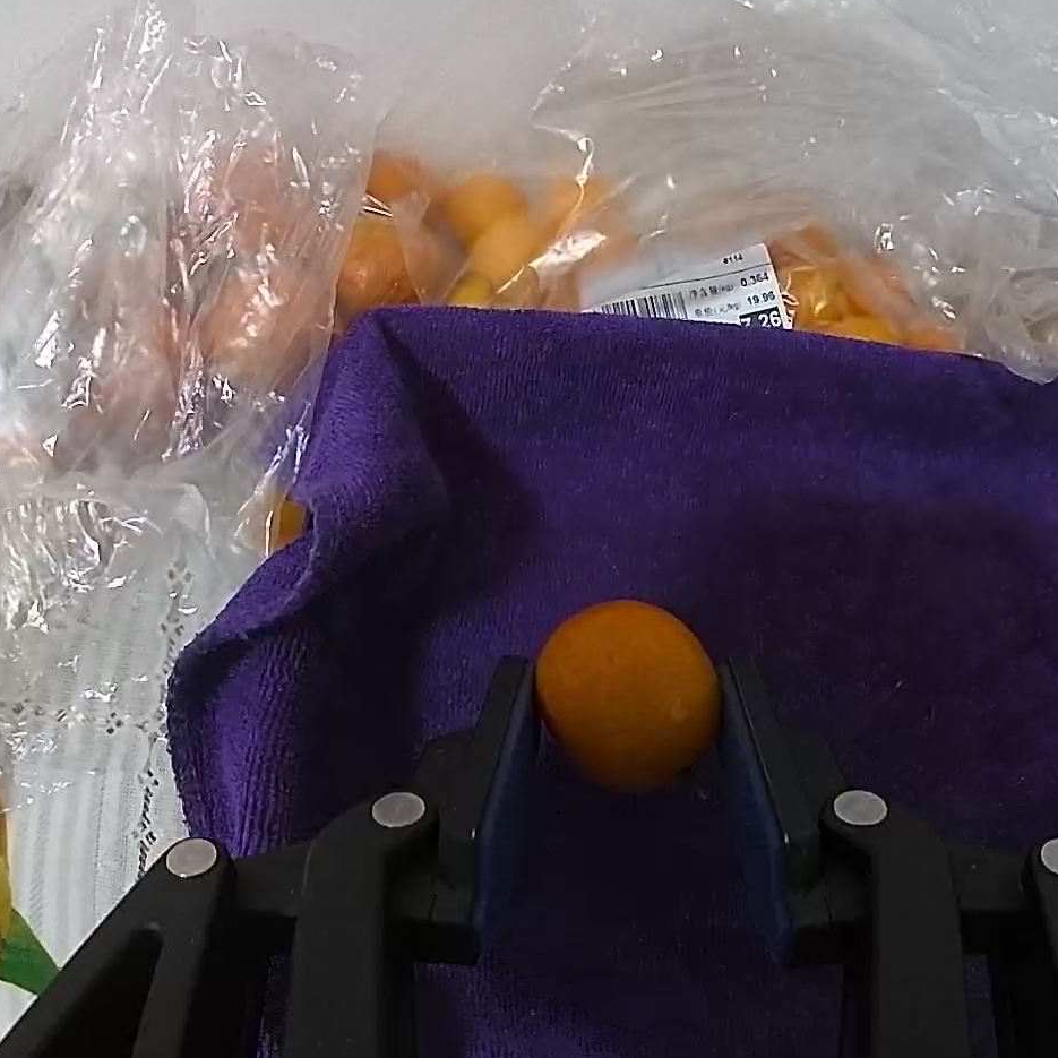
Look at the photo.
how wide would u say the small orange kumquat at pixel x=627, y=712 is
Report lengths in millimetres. 28 millimetres
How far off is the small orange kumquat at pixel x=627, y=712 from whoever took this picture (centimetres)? 10.4 centimetres
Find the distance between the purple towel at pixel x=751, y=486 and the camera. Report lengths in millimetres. 183 millimetres
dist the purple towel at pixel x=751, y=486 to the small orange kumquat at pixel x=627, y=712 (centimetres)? 9.3 centimetres
